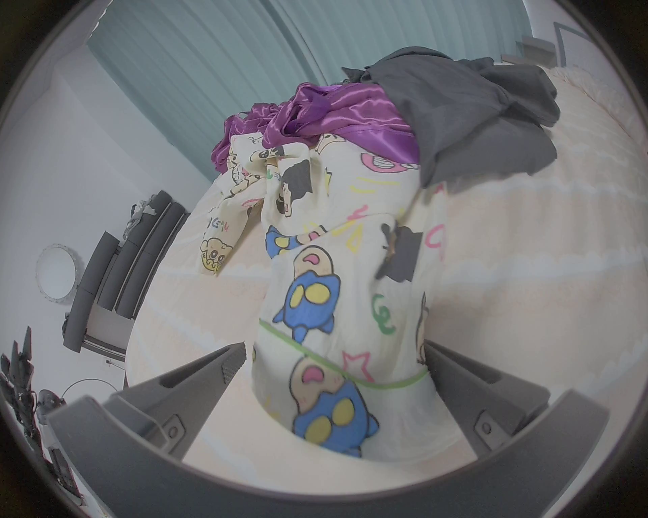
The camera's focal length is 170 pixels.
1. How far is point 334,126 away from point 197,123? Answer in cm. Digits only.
191.3
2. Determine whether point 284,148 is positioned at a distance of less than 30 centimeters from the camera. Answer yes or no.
Yes.
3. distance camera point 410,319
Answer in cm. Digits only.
7.9
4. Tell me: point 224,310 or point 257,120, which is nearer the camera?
point 224,310
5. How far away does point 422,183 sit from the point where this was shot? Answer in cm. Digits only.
10.2
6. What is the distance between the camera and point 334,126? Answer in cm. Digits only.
13.6
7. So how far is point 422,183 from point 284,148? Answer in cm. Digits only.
12.6
